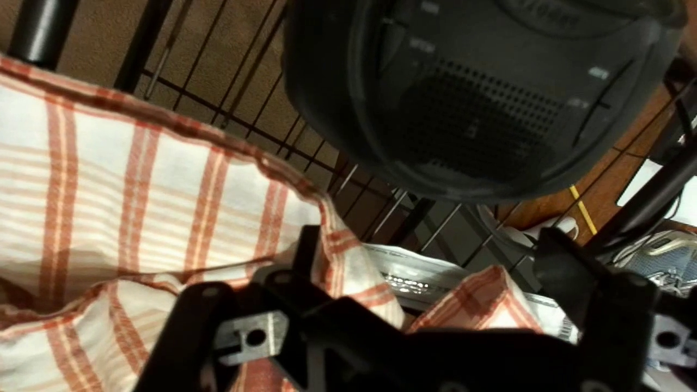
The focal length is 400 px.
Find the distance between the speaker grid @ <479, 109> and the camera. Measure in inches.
Roughly 5.0 inches.
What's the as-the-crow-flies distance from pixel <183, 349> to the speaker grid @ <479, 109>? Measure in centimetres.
They're about 10.7 centimetres apart.
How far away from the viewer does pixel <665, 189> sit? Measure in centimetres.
Around 22.3 centimetres.
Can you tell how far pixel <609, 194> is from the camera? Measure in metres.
The depth is 0.642 metres.
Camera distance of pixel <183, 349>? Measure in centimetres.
Its depth is about 8.7 centimetres.
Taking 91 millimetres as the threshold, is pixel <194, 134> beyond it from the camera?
Yep
